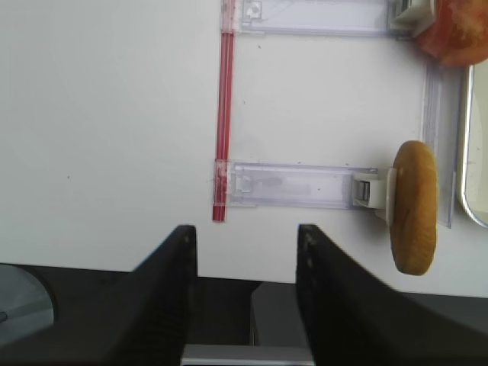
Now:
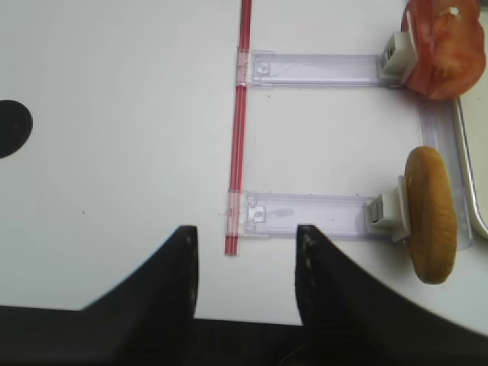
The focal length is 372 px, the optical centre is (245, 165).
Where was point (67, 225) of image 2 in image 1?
[54, 190]
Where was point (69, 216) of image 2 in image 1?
[54, 181]
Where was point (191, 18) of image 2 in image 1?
out of view
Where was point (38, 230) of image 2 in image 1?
[26, 195]
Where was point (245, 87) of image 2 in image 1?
[232, 34]
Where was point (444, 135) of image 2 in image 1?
[448, 99]
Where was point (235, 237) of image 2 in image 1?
[222, 206]
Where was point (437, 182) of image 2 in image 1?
[425, 200]
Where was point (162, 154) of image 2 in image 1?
[143, 116]
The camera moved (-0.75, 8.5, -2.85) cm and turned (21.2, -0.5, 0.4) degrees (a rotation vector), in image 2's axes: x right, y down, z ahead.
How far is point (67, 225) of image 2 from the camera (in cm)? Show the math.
Match in image 1: (54, 190)
Lens distortion: small
Without the rotation = (54, 190) rotated by (-21.2, 0.5, -0.4) degrees = (40, 340)
Shift in y = 340 - 225 = 115 px
Pixels from centre = 340 - 165 = 175 px
Depth = (focal length * move down - pixels from centre * move ahead) / shift = (372 * 8.5 - 175 * (-2.85)) / 115 = (3162 - (-498.75)) / 115 = 3660.75 / 115 = 31.8 cm
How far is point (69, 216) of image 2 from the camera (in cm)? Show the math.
Match in image 1: (54, 181)
Lens distortion: small
Without the rotation = (54, 181) rotated by (-21.2, 0.5, -0.4) degrees = (42, 329)
Shift in y = 329 - 216 = 113 px
Pixels from centre = 329 - 165 = 164 px
Depth = (focal length * move down - pixels from centre * move ahead) / shift = (372 * 8.5 - 164 * (-2.85)) / 113 = (3162 - (-467.4)) / 113 = 3629.4 / 113 = 32.1 cm
